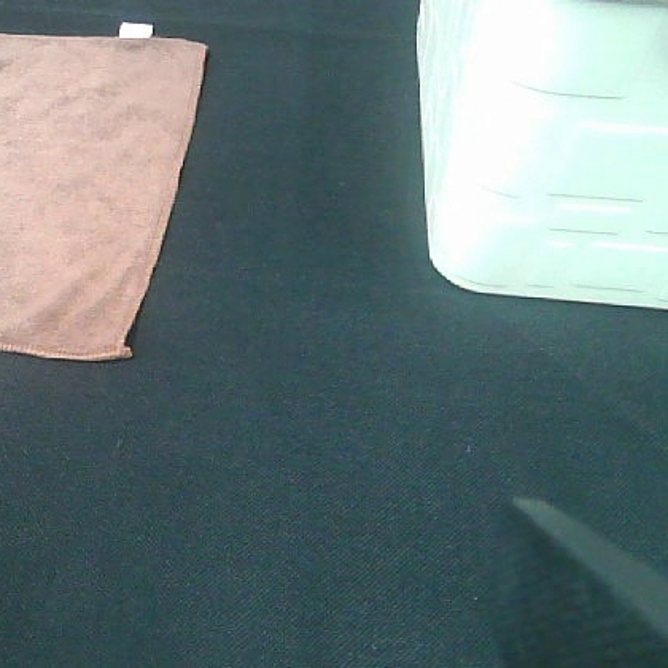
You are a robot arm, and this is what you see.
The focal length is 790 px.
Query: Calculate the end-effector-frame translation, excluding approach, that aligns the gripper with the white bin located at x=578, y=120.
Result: 16.5 cm to the right and 4.2 cm up, roughly.
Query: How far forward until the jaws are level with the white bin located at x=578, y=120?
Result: That'd be 26.9 cm.
